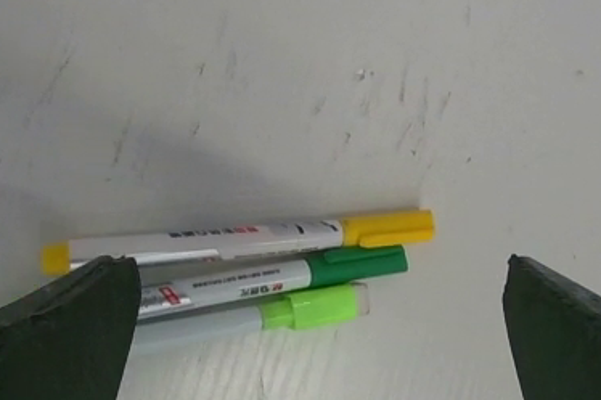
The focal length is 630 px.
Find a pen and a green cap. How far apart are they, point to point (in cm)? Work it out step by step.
Pen: pixel (222, 243), depth ~ 21.5 cm
Green cap: pixel (346, 264), depth ~ 22.8 cm
Gap in the image plane ~ 4.4 cm
Depth gap = 22.8 - 21.5 = 1.3 cm
Straight-line distance = sqrt(gap in the image plane**2 + depth gap**2) = sqrt(4.4**2 + 1.3**2) = 4.6 cm
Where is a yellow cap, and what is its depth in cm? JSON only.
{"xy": [410, 227], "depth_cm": 24.1}
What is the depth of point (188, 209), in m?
0.212
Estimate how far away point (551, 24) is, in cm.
28.7
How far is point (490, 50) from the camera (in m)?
0.271
